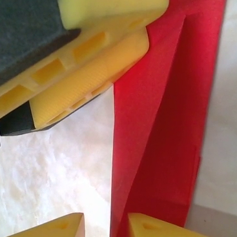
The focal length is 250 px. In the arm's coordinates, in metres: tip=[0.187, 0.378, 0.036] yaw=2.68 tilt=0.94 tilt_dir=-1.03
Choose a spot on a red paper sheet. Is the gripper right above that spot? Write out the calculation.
Red paper sheet: pixel (157, 132)
Where the gripper would land: (146, 211)
Gap right in the image ≈ 0.005 m
Gap up in the image ≈ 0.034 m
Image right, in the arm's axes = (cos(yaw), sin(yaw)) = (cos(2.68), sin(2.68)) = (-0.895, 0.445)
Image up, in the arm's axes = (-sin(yaw), cos(yaw)) = (-0.445, -0.895)
Move = gap right · image right + gap up · image up = 0.005 · (-0.895, 0.445) + 0.034 · (-0.445, -0.895) = (-0.020, -0.028) m
New position = tip + move = (0.187, 0.378) + (-0.020, -0.028) = (0.167, 0.350) m
Length of the move = √((-0.020)² + (-0.028)²) = 0.034 m
Lined up (within 0.02 m)? 0.034 ≥ 0.02, so no
